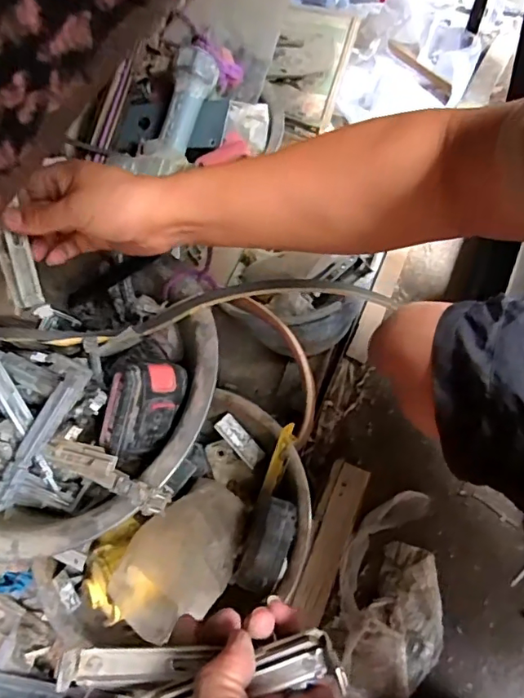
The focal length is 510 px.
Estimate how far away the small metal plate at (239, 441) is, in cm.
78.2
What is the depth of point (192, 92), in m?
0.575
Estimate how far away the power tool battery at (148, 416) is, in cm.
53.4
